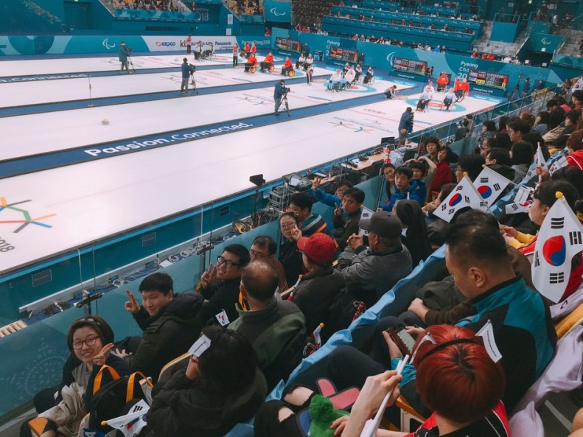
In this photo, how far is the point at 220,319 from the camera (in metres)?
3.29

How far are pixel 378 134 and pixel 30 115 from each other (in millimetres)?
9888

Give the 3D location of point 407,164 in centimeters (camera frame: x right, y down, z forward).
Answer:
(156, -72, 608)

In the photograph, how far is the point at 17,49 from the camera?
19.6 metres

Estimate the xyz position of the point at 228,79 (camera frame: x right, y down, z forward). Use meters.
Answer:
(-2.74, -6.05, 19.78)

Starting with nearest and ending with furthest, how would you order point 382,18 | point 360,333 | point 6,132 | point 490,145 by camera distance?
1. point 360,333
2. point 490,145
3. point 6,132
4. point 382,18

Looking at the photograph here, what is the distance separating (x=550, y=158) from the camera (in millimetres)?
6750

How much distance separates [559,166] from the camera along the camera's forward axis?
5419mm

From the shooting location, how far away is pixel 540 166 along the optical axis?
18.1ft

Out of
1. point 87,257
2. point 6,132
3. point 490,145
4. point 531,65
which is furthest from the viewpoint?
point 531,65

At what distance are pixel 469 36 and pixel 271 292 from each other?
29.9 meters

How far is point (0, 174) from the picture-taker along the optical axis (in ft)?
28.6

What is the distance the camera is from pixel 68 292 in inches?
145

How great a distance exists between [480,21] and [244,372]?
33245mm

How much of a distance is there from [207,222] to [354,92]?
55.5 ft

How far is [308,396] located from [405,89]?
21881 mm

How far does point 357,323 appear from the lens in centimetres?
285

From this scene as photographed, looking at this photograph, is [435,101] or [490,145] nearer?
[490,145]

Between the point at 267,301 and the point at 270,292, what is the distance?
0.07m

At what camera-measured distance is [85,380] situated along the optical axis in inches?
111

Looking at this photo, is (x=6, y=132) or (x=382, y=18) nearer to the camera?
(x=6, y=132)

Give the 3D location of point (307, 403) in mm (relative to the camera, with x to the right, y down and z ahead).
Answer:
(76, 866, 2120)
